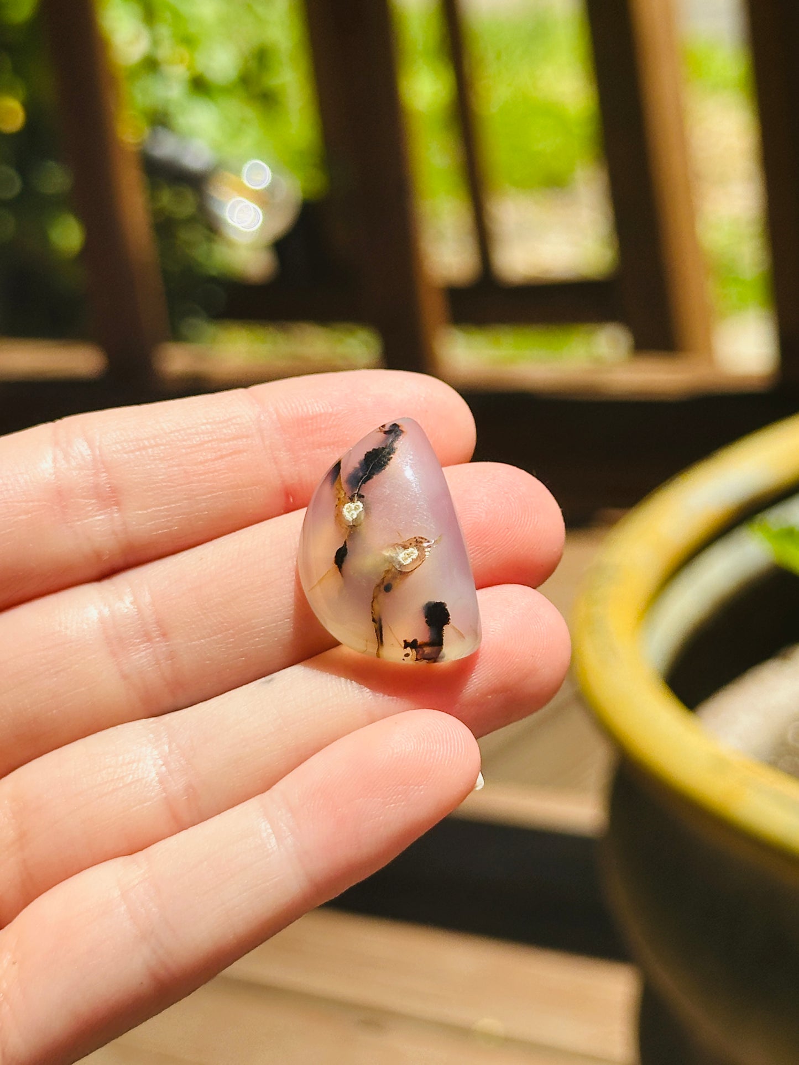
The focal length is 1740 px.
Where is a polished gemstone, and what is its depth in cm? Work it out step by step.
Position in the image: (389, 552)
Edge pixels: (365, 437), (412, 660)
Size in the image = sqrt((412 - 365)^2 + (660 - 437)^2) = 228 px
True size ≈ 2.8 cm
Depth = focal length * true size / size in the image = 1740 * 2.8 / 228 = 21.4 cm
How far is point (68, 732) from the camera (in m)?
0.22
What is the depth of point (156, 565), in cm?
23.0
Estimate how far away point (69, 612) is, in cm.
22.7
